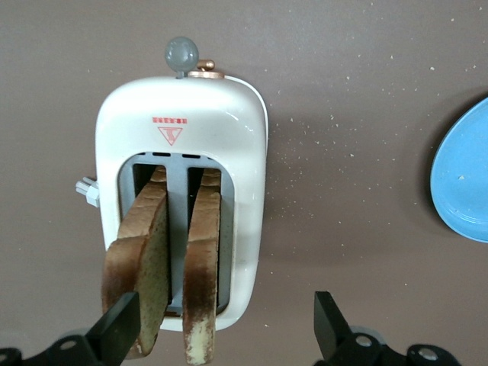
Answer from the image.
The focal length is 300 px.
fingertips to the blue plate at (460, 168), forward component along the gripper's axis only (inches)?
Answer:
Estimated 8.0 in.
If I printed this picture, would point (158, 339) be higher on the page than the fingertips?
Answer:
No.
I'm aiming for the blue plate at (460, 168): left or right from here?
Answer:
I'd say right.
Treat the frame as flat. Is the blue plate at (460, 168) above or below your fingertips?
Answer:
In the frame, the blue plate at (460, 168) is above the fingertips.
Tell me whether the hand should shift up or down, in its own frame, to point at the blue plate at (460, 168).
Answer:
Shift up.
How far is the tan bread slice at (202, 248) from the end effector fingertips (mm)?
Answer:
Roughly 31 mm.
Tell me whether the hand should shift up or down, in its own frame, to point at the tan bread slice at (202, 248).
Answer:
Move up.
